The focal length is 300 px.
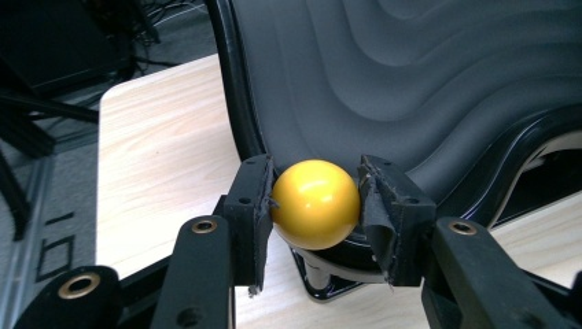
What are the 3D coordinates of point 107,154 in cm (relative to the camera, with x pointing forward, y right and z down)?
(30.9, -19.1, -1.1)

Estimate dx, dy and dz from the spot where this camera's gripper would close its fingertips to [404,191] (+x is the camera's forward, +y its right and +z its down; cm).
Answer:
(-3.3, 2.1, 0.0)

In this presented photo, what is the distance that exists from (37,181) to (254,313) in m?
1.255

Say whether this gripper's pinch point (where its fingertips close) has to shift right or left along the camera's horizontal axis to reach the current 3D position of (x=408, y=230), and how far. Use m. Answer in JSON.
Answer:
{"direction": "right", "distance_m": 0.020}

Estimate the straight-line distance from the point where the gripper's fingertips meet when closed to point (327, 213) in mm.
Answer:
25

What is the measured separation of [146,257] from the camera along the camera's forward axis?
0.799 ft

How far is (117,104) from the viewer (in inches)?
13.74

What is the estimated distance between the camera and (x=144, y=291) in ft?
0.214

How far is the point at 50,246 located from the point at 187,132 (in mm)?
968

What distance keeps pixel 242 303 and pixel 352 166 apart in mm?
132

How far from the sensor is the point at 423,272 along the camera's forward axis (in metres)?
0.077

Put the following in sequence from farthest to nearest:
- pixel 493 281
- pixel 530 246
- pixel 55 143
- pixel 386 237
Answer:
pixel 55 143 → pixel 530 246 → pixel 386 237 → pixel 493 281

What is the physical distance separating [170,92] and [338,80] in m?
0.249

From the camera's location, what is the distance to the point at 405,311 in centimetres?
20.3

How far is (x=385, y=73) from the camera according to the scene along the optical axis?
0.572ft

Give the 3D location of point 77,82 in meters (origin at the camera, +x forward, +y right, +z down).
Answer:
(1.280, -0.924, -0.356)

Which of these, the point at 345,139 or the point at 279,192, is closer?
the point at 279,192

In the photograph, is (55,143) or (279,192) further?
(55,143)

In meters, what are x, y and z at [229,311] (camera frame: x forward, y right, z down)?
(0.050, -0.010, 0.025)

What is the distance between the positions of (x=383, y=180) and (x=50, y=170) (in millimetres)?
1397

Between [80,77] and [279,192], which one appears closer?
[279,192]

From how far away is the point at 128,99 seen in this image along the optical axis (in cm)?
35.3

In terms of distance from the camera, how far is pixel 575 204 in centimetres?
23.0

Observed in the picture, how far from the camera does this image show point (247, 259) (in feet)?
0.251

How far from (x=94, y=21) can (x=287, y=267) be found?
135.1 cm

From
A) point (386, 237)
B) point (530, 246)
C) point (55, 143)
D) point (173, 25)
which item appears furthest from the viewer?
point (173, 25)

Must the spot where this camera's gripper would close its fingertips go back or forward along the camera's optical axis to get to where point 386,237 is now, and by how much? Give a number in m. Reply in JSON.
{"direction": "back", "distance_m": 0.033}
